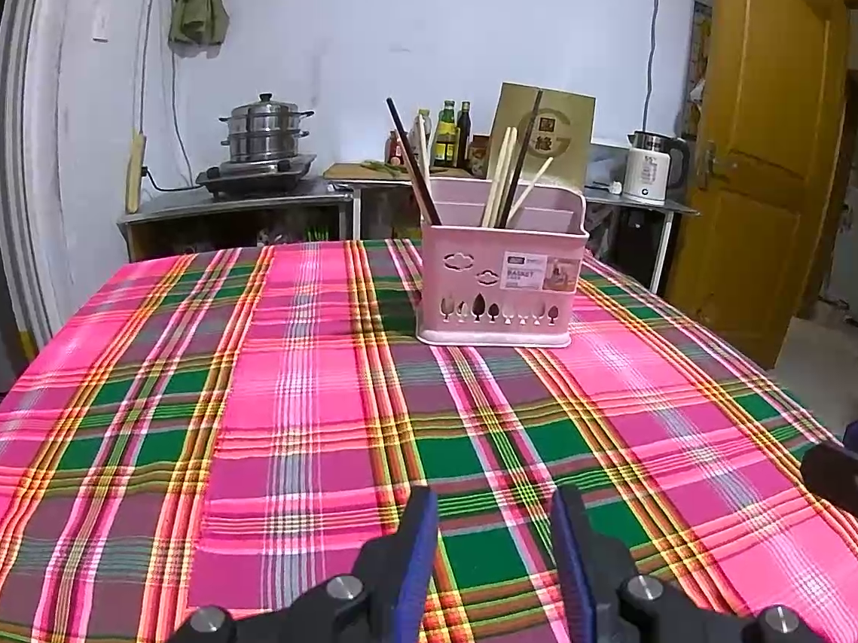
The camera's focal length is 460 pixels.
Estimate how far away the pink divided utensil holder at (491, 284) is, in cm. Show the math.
Actual size ≈ 13.8 cm
Edges: (423, 260), (580, 269)
Apparent size = √((580 - 423)² + (269 - 260)²) = 157 px
Depth = focal length · actual size / apparent size = 460 · 13.8 / 157 = 40.4 cm
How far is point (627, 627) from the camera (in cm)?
7.0
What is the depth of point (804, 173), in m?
1.508
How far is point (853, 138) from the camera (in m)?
2.254
